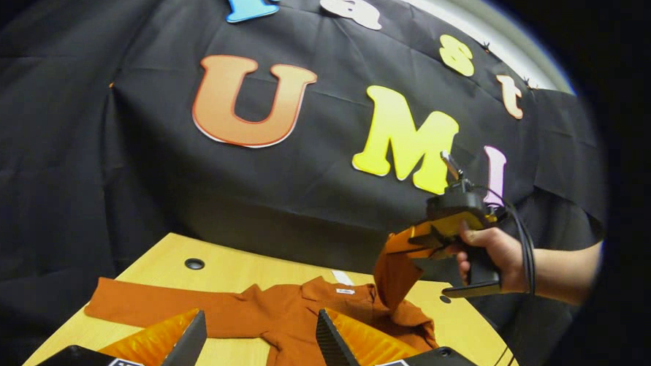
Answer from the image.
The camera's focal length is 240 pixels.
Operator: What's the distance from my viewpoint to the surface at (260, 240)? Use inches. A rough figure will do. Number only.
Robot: 25
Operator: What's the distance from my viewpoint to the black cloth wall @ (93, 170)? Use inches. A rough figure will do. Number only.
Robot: 16
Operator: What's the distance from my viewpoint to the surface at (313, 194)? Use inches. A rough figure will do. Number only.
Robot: 24
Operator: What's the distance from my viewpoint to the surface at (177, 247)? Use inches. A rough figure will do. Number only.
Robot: 21
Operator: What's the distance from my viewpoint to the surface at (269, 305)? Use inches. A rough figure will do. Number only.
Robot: 16
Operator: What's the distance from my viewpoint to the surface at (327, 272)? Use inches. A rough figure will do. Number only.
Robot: 27
